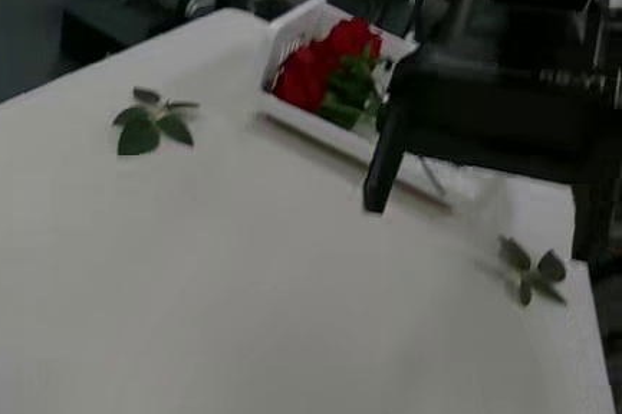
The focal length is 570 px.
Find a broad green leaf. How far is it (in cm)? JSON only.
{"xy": [127, 114], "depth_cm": 66.8}
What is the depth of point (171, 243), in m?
0.537
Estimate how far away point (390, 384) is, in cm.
49.6
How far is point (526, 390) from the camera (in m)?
0.551
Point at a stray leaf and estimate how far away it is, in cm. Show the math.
Position in the image: (173, 127)
Edges: (161, 119), (193, 140)
Size in the image = √((193 - 161)² + (140 - 119)²) = 38 px
True size ≈ 4.8 cm
Distance = focal length × true size / size in the image = 570 × 4.8 / 38 = 72.0 cm
